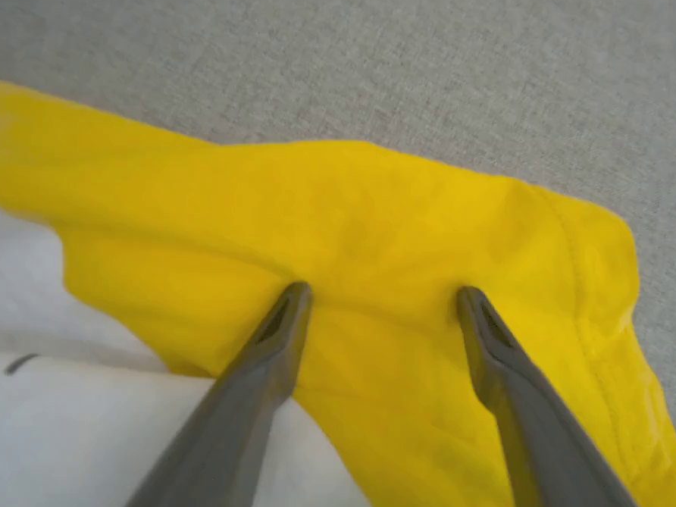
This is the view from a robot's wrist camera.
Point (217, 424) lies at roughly 0.067 meters from the camera.
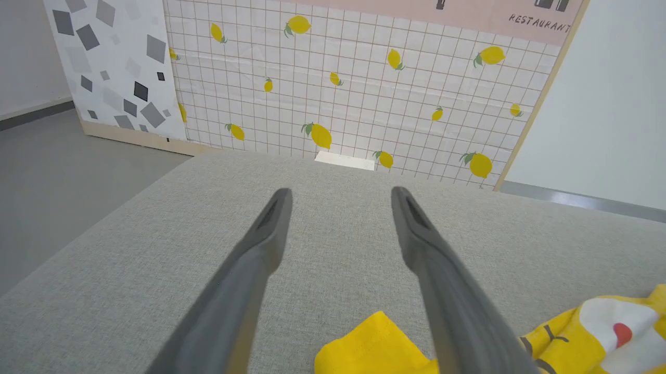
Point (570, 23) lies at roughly 0.668 meters from the camera.
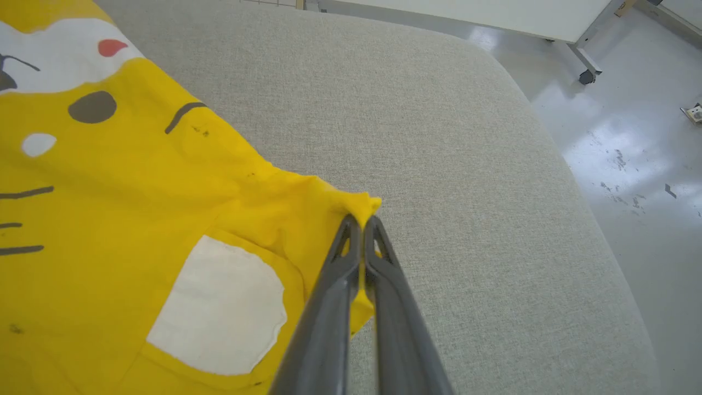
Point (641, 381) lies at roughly 0.174 meters from the camera.
